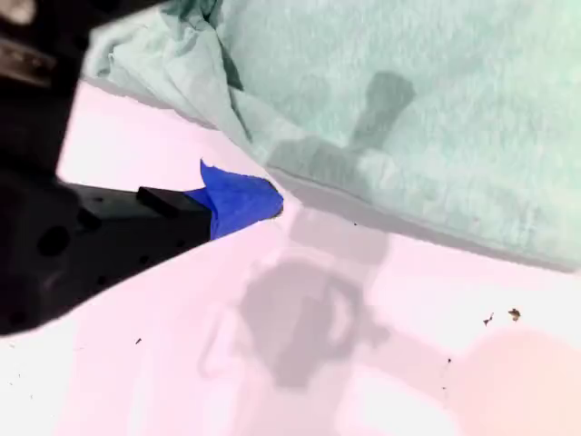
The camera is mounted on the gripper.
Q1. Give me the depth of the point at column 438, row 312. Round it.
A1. 5 inches

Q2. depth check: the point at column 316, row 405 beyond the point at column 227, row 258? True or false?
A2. false

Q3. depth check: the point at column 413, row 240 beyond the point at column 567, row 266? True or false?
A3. true

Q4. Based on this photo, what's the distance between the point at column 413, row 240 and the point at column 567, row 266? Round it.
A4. 2 inches

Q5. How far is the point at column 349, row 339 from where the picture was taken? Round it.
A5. 5 inches

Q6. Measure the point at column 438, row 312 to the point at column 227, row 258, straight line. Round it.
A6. 4 inches

